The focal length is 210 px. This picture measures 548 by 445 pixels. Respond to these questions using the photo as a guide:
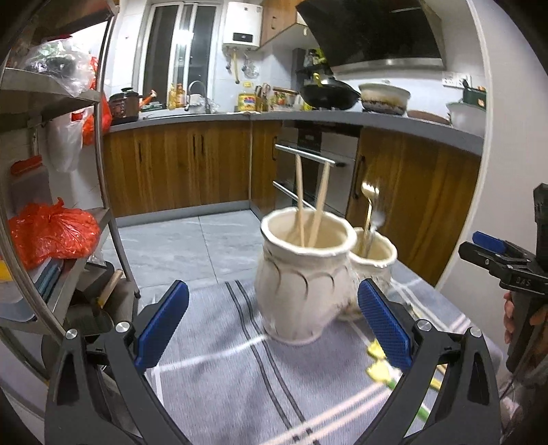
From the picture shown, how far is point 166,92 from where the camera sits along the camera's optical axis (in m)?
1.566

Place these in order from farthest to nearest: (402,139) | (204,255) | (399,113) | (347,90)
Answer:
(204,255) → (347,90) → (399,113) → (402,139)

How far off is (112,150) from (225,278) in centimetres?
117.3

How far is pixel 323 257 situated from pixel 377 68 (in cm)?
139.3

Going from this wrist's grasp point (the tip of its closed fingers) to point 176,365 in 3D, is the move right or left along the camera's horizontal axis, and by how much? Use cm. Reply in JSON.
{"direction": "left", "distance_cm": 9.9}

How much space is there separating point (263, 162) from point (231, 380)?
1.319 meters

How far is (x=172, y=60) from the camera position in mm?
1425

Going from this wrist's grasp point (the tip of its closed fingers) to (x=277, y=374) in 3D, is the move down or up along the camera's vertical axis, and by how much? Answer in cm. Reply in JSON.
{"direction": "down", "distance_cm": 11.7}

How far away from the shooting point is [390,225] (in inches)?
21.59

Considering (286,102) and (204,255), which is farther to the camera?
(286,102)

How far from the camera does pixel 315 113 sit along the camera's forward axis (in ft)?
2.407

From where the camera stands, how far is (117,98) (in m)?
1.006

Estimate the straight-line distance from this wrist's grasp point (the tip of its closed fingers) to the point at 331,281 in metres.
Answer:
0.059

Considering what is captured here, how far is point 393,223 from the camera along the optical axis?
537mm

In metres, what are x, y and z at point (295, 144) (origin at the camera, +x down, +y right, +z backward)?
(-0.389, 0.115, -0.972)

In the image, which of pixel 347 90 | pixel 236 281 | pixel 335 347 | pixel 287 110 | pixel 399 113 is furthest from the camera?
pixel 287 110

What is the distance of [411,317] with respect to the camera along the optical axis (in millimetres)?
71

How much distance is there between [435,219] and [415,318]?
0.301m

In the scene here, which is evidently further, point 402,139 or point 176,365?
point 402,139

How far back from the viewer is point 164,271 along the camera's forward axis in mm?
1015

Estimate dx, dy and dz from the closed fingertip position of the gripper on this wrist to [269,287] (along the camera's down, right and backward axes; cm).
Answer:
(1.9, -0.2, -4.5)

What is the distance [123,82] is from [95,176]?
0.877 meters

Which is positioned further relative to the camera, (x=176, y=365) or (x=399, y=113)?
(x=399, y=113)

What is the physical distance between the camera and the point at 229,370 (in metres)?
0.173

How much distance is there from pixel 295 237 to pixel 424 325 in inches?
6.40

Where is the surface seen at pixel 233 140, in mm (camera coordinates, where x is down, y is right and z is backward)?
(-622, -279, -1451)

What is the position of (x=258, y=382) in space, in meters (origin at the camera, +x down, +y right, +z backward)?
(0.155, -0.012, -0.164)
